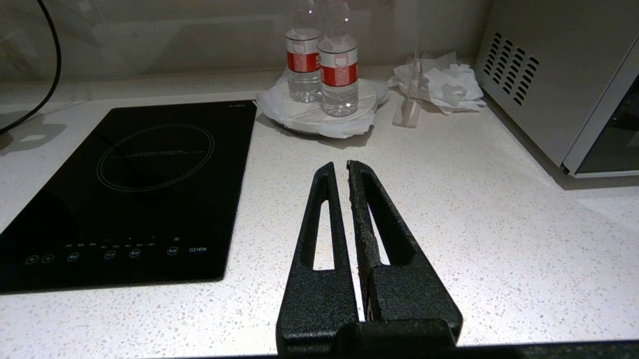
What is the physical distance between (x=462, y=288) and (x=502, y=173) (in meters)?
0.22

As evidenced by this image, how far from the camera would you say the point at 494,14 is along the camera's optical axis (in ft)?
1.91

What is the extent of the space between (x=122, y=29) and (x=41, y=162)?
295 mm

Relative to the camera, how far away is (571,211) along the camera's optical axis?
424mm

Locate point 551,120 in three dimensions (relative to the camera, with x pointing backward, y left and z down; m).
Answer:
(-0.466, -0.338, -0.089)

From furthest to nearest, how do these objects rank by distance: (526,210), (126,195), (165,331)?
(126,195), (526,210), (165,331)

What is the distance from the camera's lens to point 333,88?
531 mm

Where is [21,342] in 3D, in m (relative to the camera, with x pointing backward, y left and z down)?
(-0.320, 0.295, 0.160)

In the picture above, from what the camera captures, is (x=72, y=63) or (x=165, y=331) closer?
(x=165, y=331)

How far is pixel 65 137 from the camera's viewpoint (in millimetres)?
597

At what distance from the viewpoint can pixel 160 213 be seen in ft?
1.44

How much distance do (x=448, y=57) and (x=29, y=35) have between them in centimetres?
85.0

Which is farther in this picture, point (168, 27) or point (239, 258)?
point (168, 27)

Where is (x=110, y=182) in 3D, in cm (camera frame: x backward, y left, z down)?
(-49.0, 32.0, 0.2)

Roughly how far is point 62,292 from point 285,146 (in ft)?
1.16

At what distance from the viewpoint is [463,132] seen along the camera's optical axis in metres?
0.57

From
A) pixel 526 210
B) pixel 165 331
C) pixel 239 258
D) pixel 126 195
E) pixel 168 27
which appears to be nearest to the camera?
pixel 165 331

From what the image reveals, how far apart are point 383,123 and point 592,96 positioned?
0.979 feet

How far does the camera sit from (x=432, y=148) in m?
0.54

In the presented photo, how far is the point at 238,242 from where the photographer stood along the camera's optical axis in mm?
403

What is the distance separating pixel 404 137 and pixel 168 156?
401 mm

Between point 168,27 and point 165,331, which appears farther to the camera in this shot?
point 168,27

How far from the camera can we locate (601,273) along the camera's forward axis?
35.5 cm
